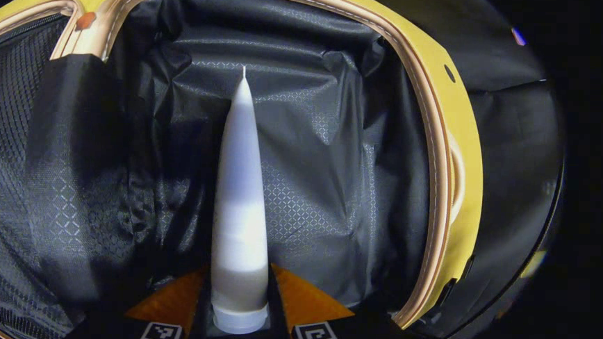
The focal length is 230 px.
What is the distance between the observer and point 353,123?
0.201 m

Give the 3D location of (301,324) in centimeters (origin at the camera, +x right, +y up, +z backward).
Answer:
(0.5, -6.9, -6.7)

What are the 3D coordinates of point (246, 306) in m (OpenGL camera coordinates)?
(-0.023, -0.081, -0.092)

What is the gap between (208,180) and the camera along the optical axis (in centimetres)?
14.1

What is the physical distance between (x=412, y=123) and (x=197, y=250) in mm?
218

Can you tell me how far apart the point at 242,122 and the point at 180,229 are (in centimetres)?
9.5

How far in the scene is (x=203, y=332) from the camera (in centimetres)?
5.6

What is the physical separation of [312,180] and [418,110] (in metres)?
0.127

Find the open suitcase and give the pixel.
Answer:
(287, 131)

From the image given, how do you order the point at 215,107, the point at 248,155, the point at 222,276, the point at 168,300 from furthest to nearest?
the point at 215,107 > the point at 248,155 > the point at 222,276 > the point at 168,300

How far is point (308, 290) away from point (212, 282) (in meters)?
0.052

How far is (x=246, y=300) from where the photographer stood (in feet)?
0.303

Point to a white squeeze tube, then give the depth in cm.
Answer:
(240, 201), 11.0 cm

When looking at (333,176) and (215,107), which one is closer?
(215,107)

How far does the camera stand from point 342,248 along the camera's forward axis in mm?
190

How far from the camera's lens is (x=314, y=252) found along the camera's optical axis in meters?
0.175

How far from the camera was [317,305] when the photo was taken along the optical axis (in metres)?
0.086

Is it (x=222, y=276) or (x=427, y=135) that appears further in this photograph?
(x=427, y=135)

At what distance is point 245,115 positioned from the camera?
12.5cm
